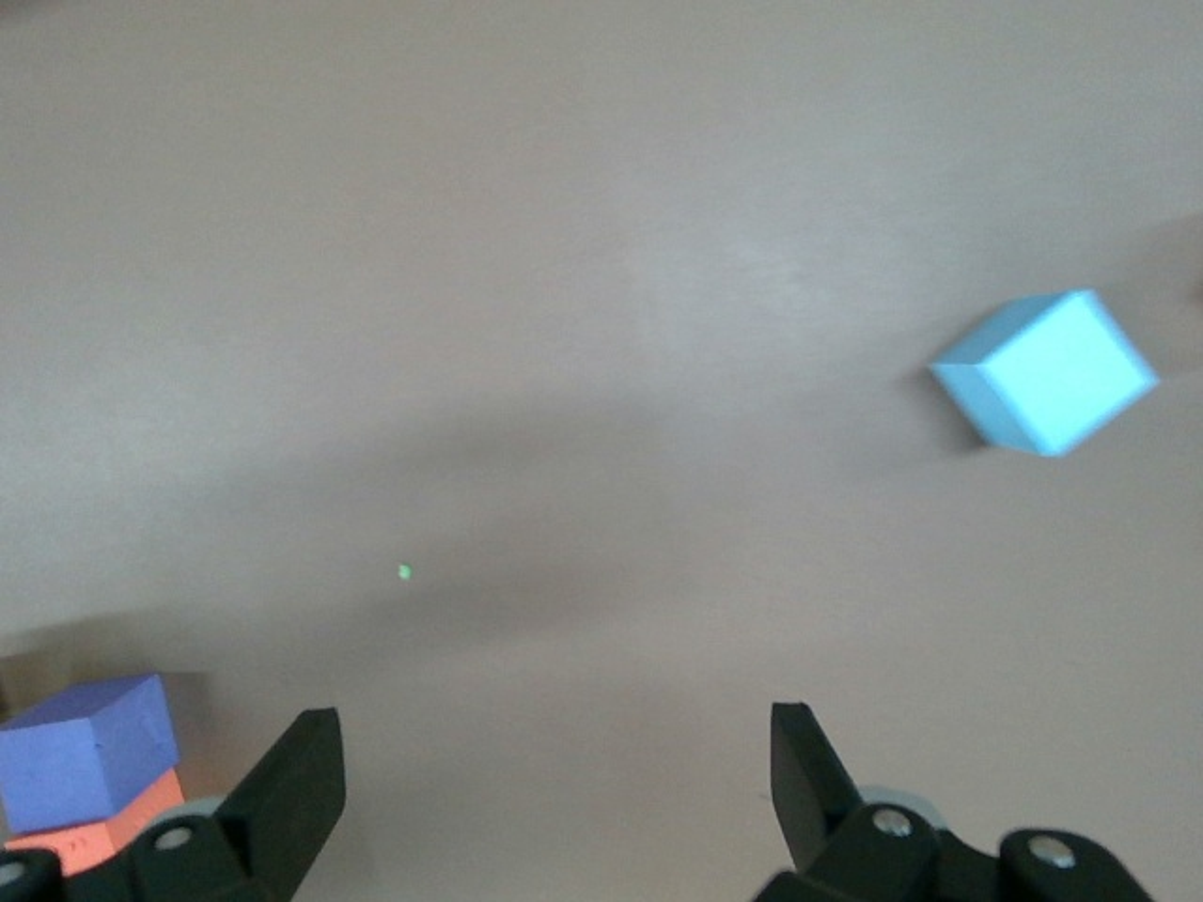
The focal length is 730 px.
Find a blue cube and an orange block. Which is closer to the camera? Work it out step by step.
Blue cube: at (1046, 371), depth ≈ 35.4 cm
Orange block: at (81, 846), depth ≈ 39.3 cm
Depths: 35.4 < 39.3
Closer to the camera: blue cube
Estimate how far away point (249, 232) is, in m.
0.410
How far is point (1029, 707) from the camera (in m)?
0.438
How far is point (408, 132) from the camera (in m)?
0.401
